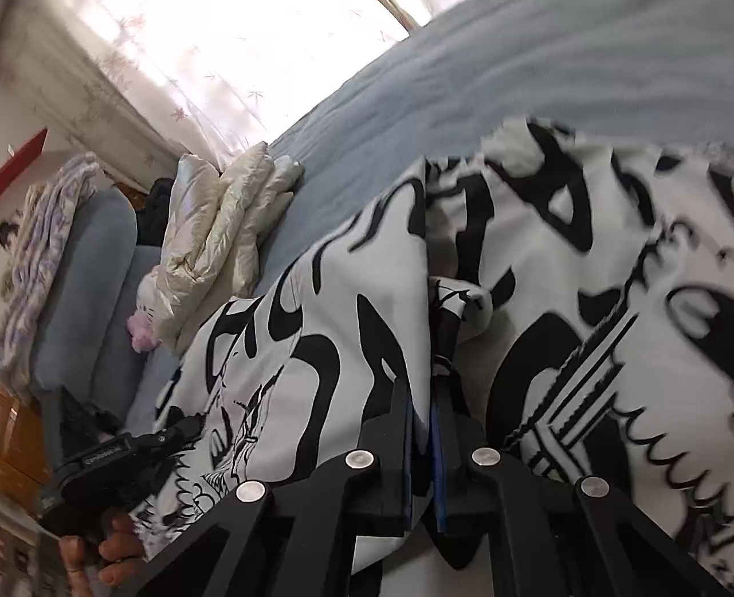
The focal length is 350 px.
Next, the distance between the spot at pixel [127, 377] and the spot at pixel [106, 382].
A: 1.9 in
B: 3.6 in
Answer: B
Next, the distance between the spot at pixel [177, 258] and the spot at pixel [183, 234].
A: 1.1 in
B: 1.9 in
C: 3.1 in
D: 0.7 in
Answer: B
Next, the distance between the spot at pixel [252, 171] and the spot at pixel [478, 470].
A: 27.1 in
B: 50.8 in
C: 95.3 in
D: 178.8 in
Answer: A
Now determine: the spot at pixel [127, 377] or the spot at pixel [252, 171], which is farther from the camera?
A: the spot at pixel [252, 171]
B: the spot at pixel [127, 377]
Answer: B
Depth of the spot at pixel [106, 382] from the viewer?
A: 41.4 in
B: 64.4 in
Answer: A
Can you see whether the spot at pixel [177, 258] or the spot at pixel [478, 470] is farther from the camera?
A: the spot at pixel [177, 258]
B: the spot at pixel [478, 470]
Answer: A
